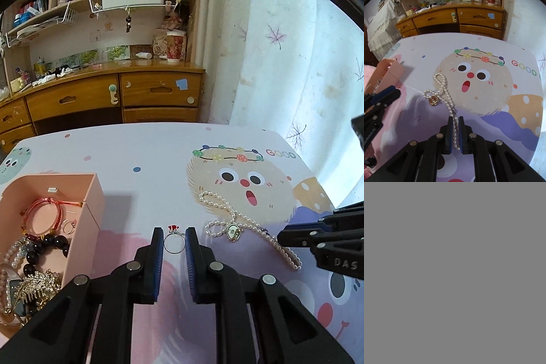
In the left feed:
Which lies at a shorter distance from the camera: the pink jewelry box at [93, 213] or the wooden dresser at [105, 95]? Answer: Going with the pink jewelry box.
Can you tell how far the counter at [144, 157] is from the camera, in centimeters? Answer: Maybe 25.5 cm.
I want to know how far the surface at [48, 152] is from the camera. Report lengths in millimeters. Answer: I'd estimate 252 mm.
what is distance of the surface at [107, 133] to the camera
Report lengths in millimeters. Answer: Somewhere near 301 mm.
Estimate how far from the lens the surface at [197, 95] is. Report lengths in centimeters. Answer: The camera is 67.6 cm from the surface at [197, 95].
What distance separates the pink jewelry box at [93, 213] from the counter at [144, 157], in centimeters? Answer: About 12.9 cm.
